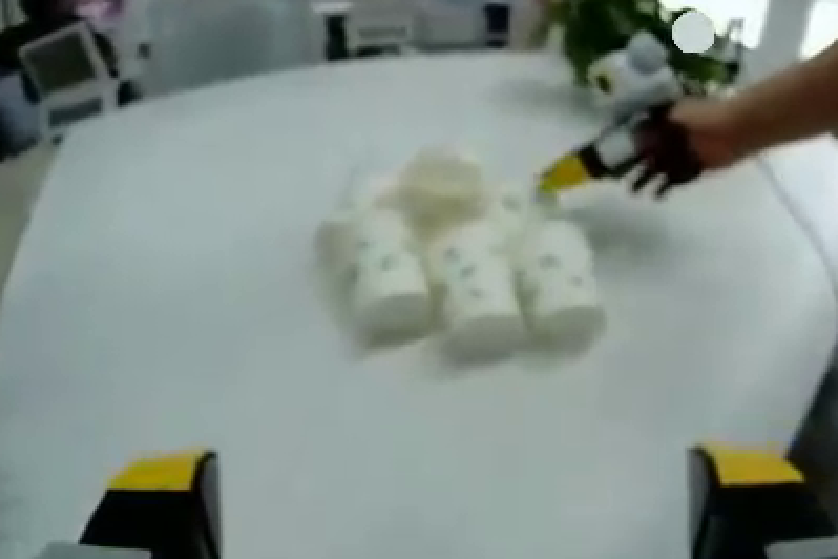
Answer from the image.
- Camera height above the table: 24.7 centimetres
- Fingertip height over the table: 13.2 centimetres
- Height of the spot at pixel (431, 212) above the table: 6.7 centimetres
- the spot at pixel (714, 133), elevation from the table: 14.7 centimetres
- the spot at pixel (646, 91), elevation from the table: 16.6 centimetres
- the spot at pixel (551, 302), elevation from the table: 4.5 centimetres
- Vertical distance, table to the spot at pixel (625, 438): 0.0 centimetres
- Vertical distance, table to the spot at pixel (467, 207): 6.8 centimetres
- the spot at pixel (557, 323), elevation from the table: 3.1 centimetres
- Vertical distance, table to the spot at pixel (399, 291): 5.0 centimetres
